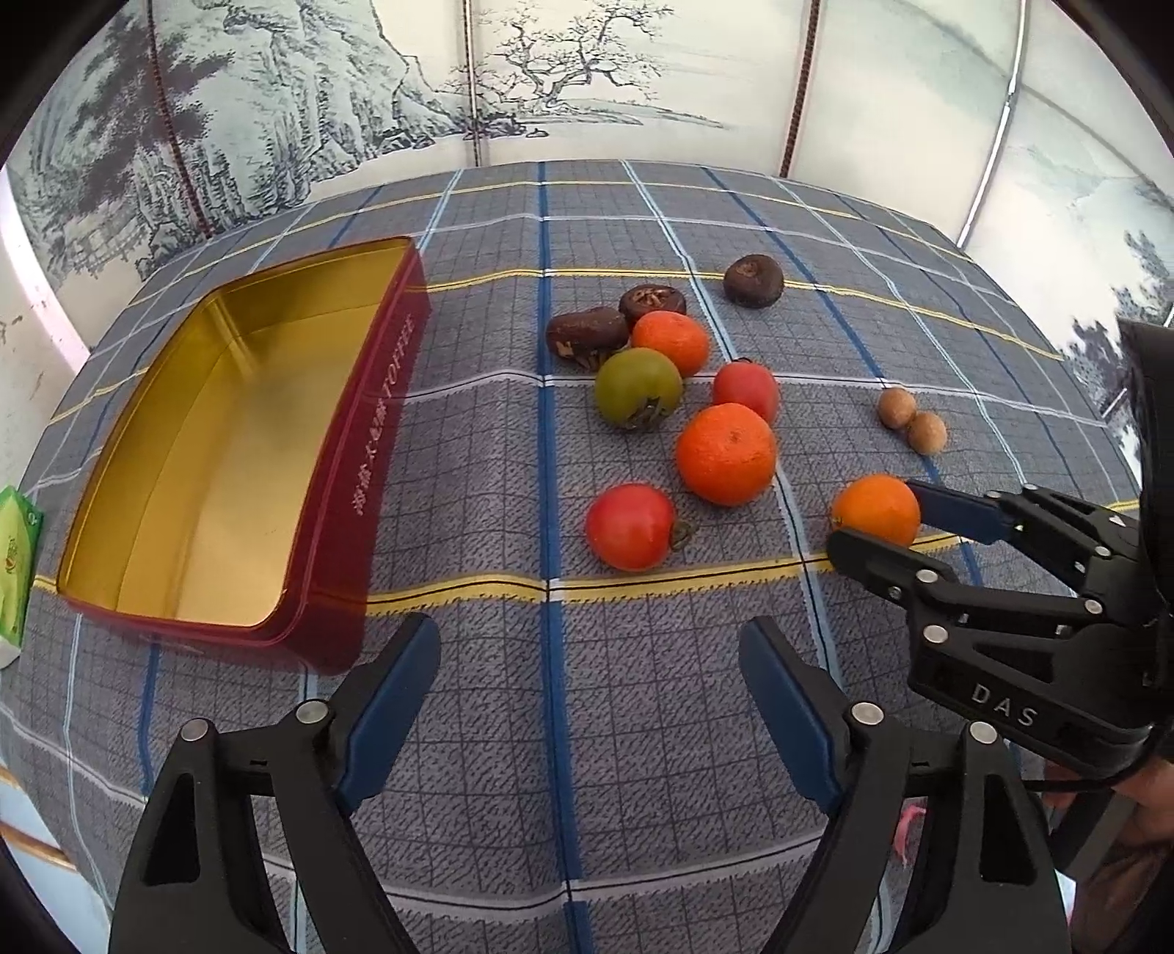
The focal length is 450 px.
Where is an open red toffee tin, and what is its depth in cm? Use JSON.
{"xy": [221, 441], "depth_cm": 19.8}
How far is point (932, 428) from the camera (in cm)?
18.8
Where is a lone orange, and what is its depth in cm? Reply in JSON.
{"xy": [875, 508], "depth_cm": 15.0}
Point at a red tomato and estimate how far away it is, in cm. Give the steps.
Position in the image: (632, 525)
Endpoints: (599, 560), (666, 493)
Size in pixels = sqrt((666 - 599)^2 + (560 - 493)^2) = 95 px
Real size ≈ 3.3 cm
Distance from the camera = focal length * real size / size in pixels = 450 * 3.3 / 95 = 15.6 cm
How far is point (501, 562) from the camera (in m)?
0.160
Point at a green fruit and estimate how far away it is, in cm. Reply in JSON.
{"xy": [637, 386], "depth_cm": 17.9}
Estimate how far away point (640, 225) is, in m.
0.331
